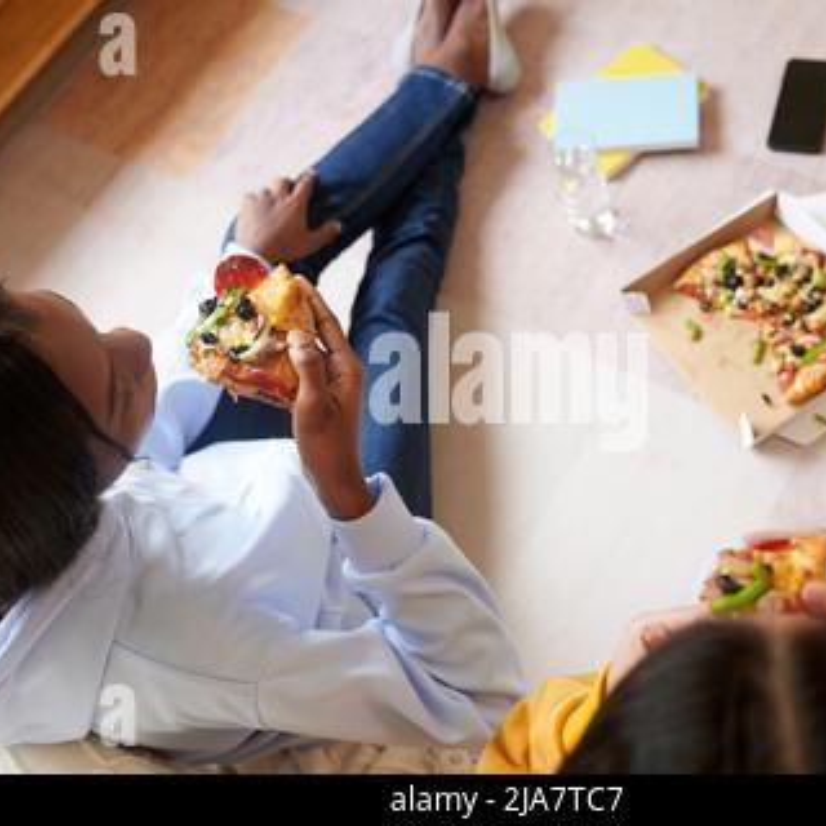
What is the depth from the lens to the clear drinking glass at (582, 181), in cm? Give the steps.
Opposite edges: (582, 136), (604, 239)
True size parallel to the image plane ≈ 15.9 cm
Apparent size = √((604 - 582)² + (239 - 136)²) = 105 px
Focal length ≈ 1060 px
Depth = focal length · true size / apparent size = 1060 · 15.9 / 105 = 160.5 cm
